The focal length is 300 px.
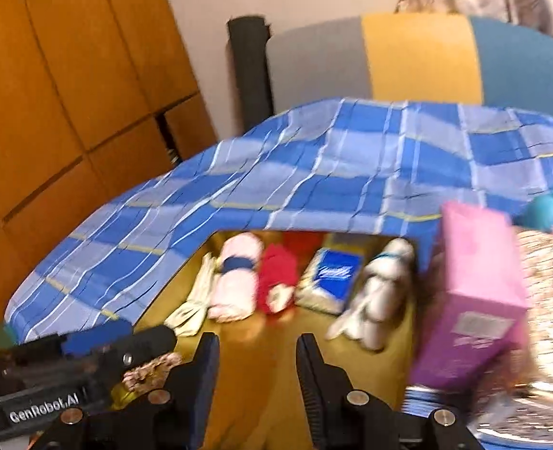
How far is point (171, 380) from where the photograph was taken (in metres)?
0.080

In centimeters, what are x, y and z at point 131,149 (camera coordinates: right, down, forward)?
(-57.3, -32.1, 106.3)

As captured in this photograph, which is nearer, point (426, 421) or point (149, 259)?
point (426, 421)

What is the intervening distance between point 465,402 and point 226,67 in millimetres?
1525

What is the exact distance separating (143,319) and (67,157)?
823mm

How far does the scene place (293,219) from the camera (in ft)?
1.554

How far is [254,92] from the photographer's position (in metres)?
1.154

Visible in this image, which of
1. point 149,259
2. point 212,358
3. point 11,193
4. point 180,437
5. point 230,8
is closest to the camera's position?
point 180,437

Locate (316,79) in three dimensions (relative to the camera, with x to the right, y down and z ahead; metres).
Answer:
(0.149, -0.521, 0.960)

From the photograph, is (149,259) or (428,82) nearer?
(149,259)

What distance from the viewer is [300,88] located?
39.43 inches

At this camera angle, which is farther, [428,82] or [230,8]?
[230,8]

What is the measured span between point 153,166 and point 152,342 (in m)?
1.172

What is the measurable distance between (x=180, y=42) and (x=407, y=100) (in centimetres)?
112.5

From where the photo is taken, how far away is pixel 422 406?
190mm

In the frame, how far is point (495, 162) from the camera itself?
0.533m

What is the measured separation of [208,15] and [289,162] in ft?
3.537

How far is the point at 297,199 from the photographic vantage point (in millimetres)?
525

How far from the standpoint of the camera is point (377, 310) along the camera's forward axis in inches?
10.24

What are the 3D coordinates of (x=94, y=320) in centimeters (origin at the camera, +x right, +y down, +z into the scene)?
(-27.8, 13.9, 37.2)

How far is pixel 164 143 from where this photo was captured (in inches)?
48.35

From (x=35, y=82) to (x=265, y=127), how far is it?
0.800 m

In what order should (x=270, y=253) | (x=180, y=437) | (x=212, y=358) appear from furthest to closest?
1. (x=270, y=253)
2. (x=212, y=358)
3. (x=180, y=437)
